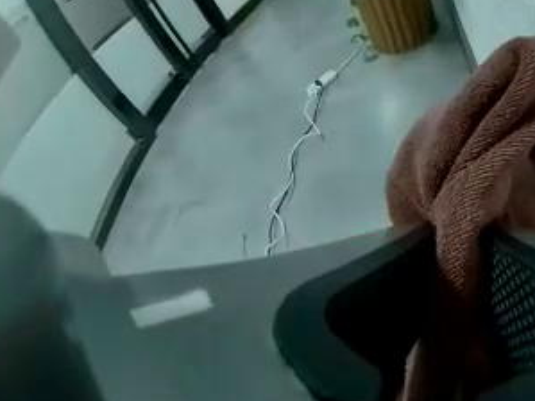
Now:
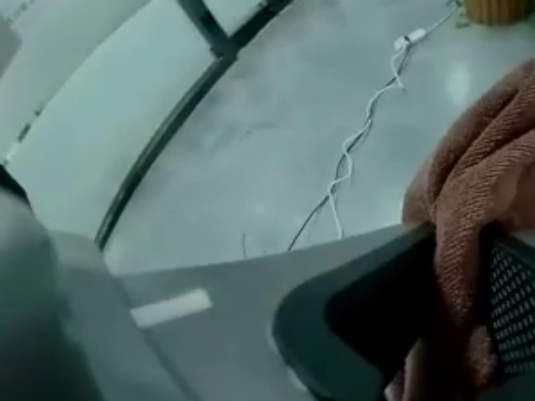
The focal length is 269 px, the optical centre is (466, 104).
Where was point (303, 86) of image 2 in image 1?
[224, 153]
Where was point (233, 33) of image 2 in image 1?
[147, 110]
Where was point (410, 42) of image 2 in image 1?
[322, 85]
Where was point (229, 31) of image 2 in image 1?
[143, 108]
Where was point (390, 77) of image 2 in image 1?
[307, 126]
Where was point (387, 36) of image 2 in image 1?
[300, 84]
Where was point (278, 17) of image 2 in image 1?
[190, 84]
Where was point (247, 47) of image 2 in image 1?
[164, 122]
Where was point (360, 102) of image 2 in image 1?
[282, 158]
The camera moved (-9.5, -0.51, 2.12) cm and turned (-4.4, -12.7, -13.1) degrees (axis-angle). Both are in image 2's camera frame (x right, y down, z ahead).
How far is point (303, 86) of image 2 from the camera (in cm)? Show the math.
Same point in image 1: (224, 153)
Lens distortion: too large to triangulate
Depth ≈ 131.3 cm
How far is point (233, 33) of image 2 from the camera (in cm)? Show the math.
Same point in image 1: (147, 110)
Lens distortion: too large to triangulate
Depth ≈ 189.9 cm
